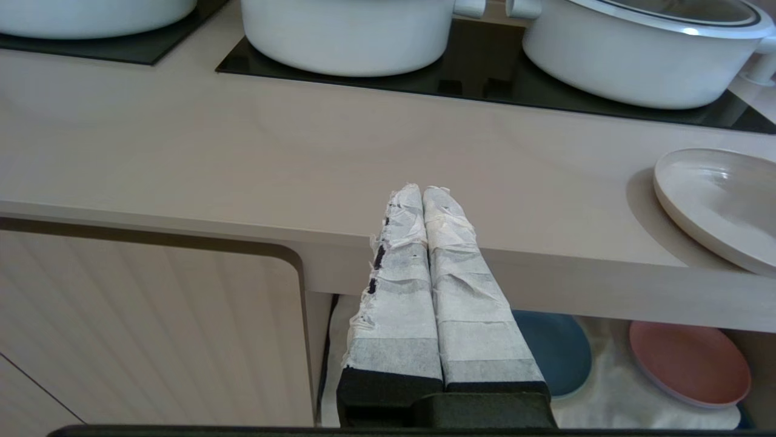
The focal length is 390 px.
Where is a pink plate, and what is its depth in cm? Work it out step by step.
Position in the image: (691, 360)
Edge pixels: (638, 361), (749, 371)
Apparent size = √((749 - 638)² + (371 - 361)²) = 111 px
Actual size ≈ 19.5 cm
Depth = focal length × actual size / apparent size = 390 × 19.5 / 111 = 68.5 cm
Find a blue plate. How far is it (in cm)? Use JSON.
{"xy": [556, 338], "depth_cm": 76.4}
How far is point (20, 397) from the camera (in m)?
0.612
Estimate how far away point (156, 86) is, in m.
0.484
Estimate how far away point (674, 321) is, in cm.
41.0
